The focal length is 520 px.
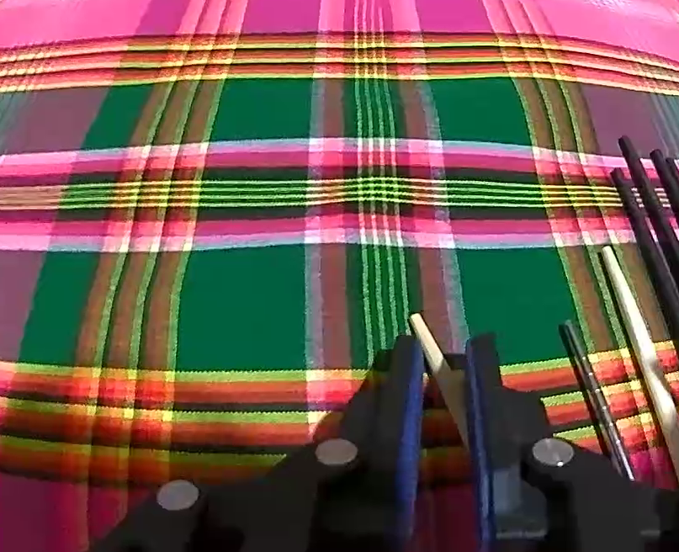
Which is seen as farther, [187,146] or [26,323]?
[187,146]

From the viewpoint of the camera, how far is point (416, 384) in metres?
0.105

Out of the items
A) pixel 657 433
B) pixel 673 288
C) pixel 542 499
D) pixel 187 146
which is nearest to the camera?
pixel 542 499

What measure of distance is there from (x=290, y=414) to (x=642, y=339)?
9.9 centimetres

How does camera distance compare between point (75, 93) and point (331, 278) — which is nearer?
point (331, 278)

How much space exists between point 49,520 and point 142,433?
0.035 m

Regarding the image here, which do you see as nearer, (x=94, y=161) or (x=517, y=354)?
(x=517, y=354)

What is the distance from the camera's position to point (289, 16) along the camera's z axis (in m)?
0.204

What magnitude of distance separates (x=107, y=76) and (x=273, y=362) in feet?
0.444

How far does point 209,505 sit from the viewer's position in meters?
0.076

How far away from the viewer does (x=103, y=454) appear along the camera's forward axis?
112 millimetres

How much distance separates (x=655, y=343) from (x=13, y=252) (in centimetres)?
19.6

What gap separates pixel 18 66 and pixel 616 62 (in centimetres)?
27.2

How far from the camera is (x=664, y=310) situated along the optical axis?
0.449 feet

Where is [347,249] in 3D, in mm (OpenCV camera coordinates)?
(2, -7, 144)

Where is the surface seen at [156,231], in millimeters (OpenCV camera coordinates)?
(-54, -12, 145)

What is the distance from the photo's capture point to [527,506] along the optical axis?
7.1 cm

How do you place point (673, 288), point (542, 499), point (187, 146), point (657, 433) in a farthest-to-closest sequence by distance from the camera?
1. point (187, 146)
2. point (673, 288)
3. point (657, 433)
4. point (542, 499)

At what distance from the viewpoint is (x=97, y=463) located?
0.110m

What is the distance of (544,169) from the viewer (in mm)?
164

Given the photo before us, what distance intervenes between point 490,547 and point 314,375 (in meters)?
0.066

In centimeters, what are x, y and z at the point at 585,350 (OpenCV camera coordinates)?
(6.6, 2.2, 13.0)

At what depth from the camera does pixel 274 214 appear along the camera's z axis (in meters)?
0.150
